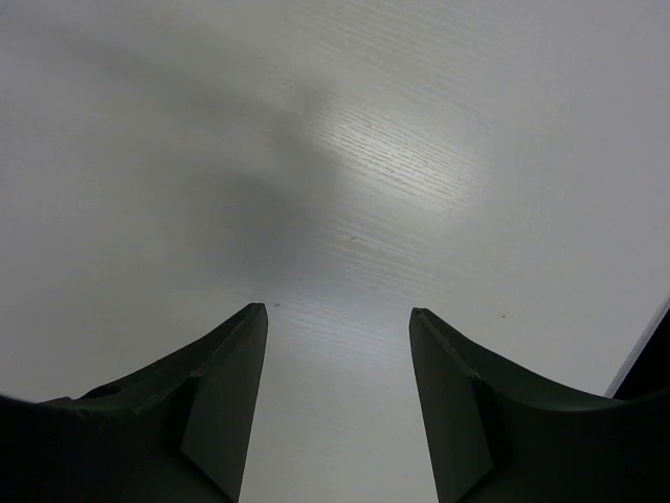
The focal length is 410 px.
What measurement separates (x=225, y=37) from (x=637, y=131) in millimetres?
260

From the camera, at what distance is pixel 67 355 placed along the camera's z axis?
27.1 centimetres

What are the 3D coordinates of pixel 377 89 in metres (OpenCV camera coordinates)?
(0.020, -0.098, 0.240)

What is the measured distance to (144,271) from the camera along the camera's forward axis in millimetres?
259

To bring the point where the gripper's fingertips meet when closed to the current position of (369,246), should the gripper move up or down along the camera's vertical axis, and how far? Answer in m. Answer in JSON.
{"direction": "up", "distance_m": 0.028}

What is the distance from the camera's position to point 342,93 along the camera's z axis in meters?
0.239

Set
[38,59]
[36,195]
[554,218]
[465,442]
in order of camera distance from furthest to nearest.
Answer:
[554,218] → [36,195] → [38,59] → [465,442]

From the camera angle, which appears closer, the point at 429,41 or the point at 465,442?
the point at 465,442

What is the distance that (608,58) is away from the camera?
0.247 meters

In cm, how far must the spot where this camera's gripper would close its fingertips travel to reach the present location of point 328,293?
12.7

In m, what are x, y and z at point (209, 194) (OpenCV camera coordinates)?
(-0.080, -0.038, 0.249)

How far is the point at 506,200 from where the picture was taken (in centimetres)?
26.8

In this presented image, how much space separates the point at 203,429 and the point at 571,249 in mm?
277

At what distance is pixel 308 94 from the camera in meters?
0.237

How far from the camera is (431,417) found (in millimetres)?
114

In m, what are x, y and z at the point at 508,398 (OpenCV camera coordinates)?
(0.027, 0.023, 0.067)

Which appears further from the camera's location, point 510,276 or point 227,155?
point 510,276

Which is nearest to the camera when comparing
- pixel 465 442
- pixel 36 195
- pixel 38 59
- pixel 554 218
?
pixel 465 442

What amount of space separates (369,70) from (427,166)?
66 millimetres

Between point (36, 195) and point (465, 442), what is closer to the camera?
point (465, 442)

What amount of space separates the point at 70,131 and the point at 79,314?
114 mm

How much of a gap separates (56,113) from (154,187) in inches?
2.51

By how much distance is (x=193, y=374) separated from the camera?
85mm

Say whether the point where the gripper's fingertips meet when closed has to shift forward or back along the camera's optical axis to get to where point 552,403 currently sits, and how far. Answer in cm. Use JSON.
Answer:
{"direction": "back", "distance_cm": 8.6}

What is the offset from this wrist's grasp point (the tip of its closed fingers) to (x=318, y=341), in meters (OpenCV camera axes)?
(-0.014, 0.037, 0.137)

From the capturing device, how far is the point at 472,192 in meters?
0.264

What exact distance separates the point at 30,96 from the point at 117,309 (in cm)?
13.1
